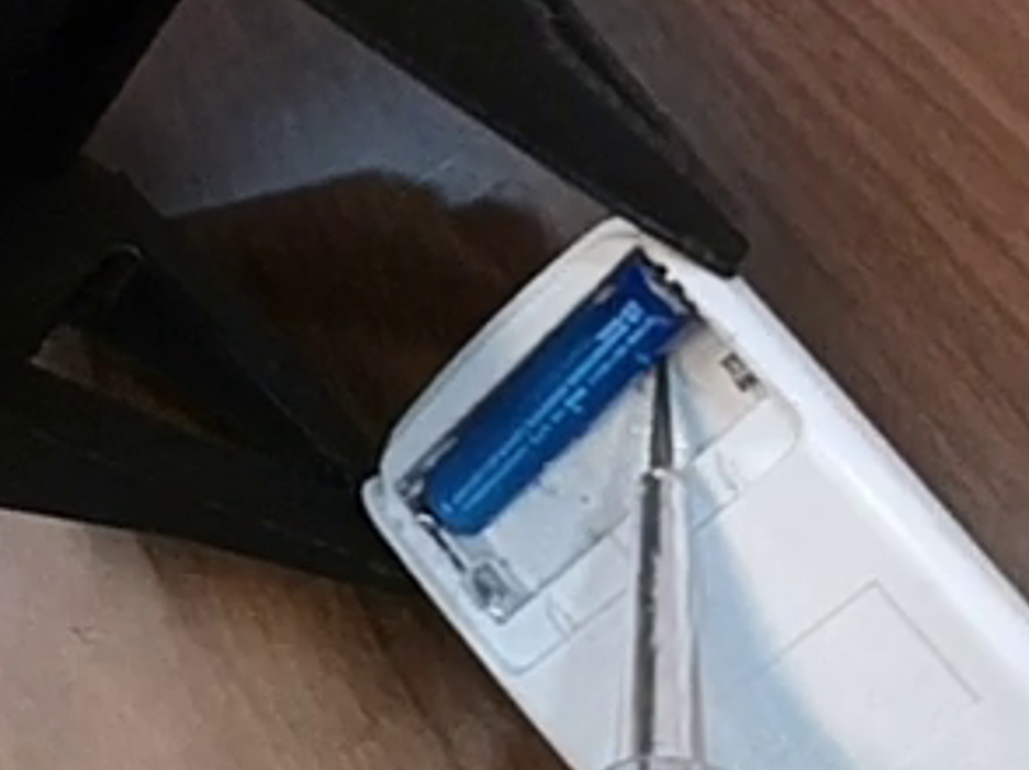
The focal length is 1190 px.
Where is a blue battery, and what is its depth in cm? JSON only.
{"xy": [621, 327], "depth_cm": 13.2}
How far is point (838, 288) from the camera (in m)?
0.18
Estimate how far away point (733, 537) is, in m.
0.12
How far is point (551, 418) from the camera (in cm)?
13.5
